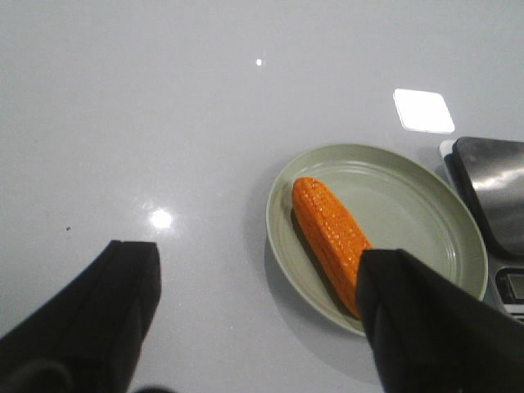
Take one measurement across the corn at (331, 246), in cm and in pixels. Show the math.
Real span: about 5.2 cm
Endpoints: (310, 259), (361, 230)
Span in the image = sqrt((361 - 310)^2 + (259 - 230)^2) = 59 px
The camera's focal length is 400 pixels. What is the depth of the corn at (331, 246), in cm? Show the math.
Depth = focal length * real span / span in the image = 400 * 5.2 / 59 = 35.3 cm
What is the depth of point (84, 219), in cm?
34.5
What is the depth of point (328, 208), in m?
0.340
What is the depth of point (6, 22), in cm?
48.2
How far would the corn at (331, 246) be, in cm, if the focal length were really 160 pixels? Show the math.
Depth = focal length * real span / span in the image = 160 * 5.2 / 59 = 14.1 cm
